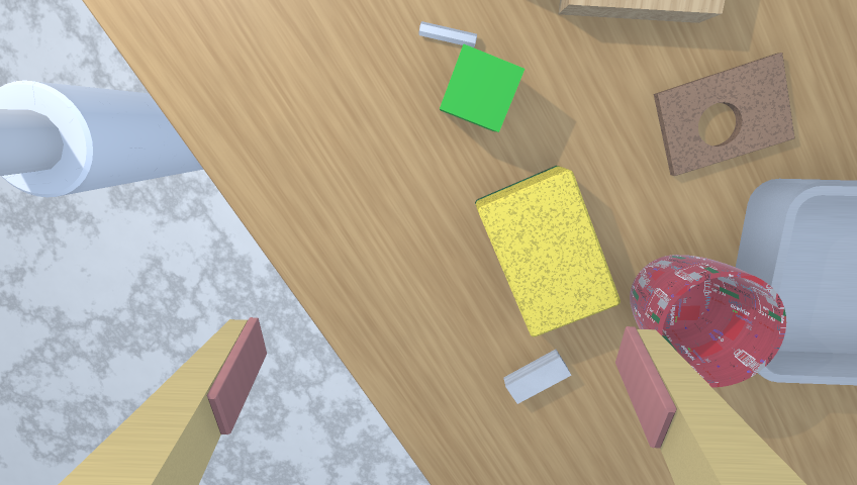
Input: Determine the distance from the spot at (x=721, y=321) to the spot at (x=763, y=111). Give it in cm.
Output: 16.7
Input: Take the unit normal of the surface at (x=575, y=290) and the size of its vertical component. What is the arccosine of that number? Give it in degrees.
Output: 0
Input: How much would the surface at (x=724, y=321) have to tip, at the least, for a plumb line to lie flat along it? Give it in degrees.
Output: 10
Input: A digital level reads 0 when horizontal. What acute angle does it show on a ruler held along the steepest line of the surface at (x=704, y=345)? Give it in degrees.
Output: 82
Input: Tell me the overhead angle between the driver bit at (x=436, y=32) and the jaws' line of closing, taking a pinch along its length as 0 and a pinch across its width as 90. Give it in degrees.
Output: 12
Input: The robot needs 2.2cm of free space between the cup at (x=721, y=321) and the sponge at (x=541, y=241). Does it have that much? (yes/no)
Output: No
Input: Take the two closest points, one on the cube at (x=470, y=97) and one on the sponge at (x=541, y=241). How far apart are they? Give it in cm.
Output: 4.5
